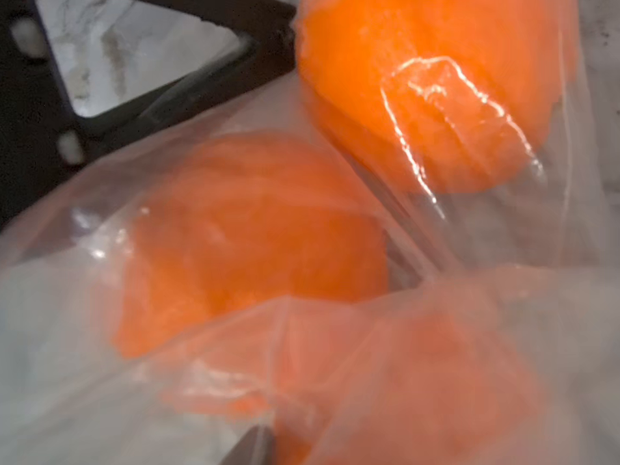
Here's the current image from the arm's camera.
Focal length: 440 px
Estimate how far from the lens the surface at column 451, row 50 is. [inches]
About 3.8 inches
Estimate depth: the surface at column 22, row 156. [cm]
About 11.0 centimetres
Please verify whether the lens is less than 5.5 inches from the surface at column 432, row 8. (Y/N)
Y
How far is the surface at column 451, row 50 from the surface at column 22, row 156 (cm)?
About 9.5 centimetres
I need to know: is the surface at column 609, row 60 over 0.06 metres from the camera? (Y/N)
Y
